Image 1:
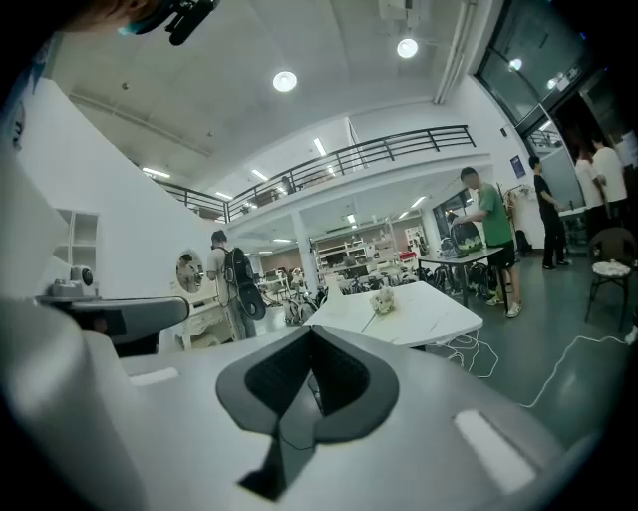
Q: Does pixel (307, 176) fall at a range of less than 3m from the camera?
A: nope
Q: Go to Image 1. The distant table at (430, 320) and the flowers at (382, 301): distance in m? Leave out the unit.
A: 0.21
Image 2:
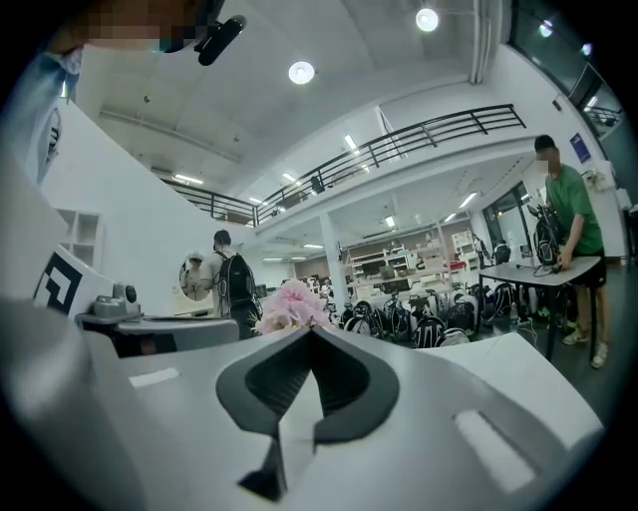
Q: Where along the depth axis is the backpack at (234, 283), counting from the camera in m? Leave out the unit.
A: 1.24
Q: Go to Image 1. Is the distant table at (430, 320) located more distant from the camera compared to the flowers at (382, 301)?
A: nope
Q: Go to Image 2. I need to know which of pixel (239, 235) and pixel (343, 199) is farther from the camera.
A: pixel (239, 235)
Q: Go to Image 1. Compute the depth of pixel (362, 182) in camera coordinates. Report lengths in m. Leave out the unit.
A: 3.08
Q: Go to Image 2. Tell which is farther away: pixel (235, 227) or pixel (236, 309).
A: pixel (235, 227)
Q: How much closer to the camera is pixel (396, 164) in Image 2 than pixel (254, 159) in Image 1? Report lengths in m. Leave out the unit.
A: 2.99
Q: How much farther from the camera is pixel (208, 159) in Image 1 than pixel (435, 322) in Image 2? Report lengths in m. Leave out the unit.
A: 3.13
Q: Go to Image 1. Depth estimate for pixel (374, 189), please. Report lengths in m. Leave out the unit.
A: 3.22
